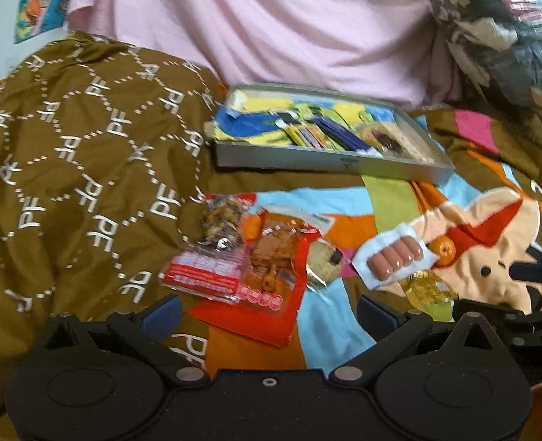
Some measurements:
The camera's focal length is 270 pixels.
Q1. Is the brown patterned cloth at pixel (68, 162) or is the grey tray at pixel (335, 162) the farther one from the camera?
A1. the grey tray

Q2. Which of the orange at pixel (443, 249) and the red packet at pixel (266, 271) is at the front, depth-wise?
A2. the red packet

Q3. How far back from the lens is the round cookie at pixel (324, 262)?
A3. 24.1 cm

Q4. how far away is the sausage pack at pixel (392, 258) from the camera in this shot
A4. 25.7 cm

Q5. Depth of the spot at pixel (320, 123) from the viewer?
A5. 42.3 cm

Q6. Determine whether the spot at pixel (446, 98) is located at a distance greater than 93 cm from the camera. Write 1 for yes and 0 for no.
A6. 0

